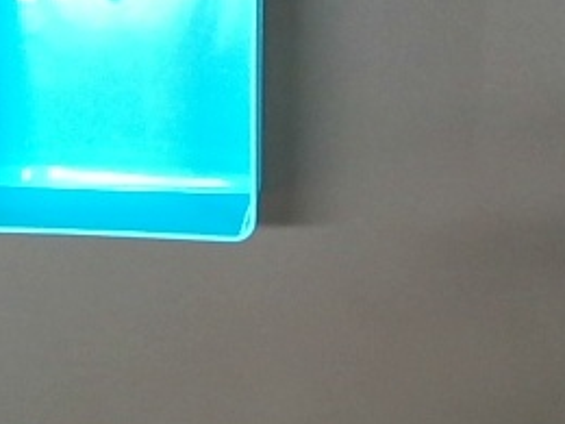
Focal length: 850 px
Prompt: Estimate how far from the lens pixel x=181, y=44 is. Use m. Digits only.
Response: 0.630

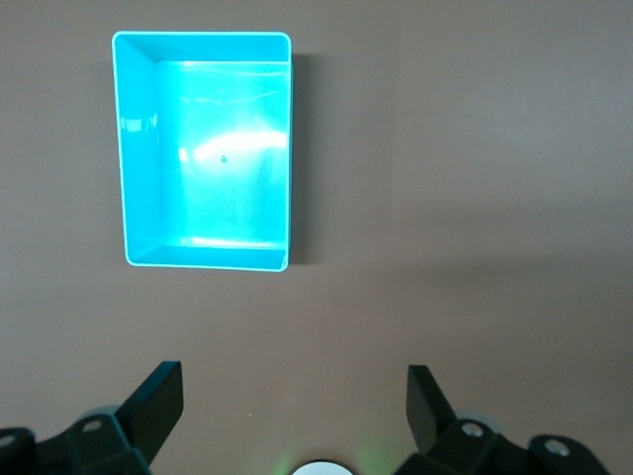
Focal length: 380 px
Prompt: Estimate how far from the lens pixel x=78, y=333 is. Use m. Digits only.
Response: 0.692

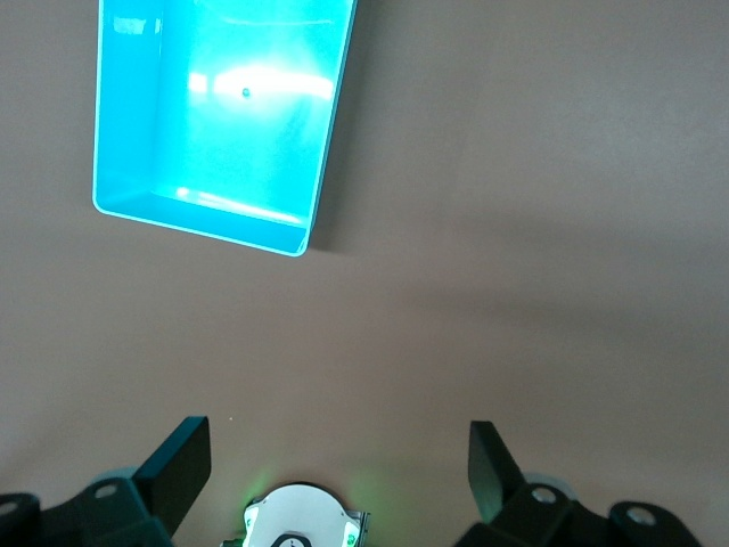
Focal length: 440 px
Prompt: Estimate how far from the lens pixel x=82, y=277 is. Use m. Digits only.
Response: 0.609

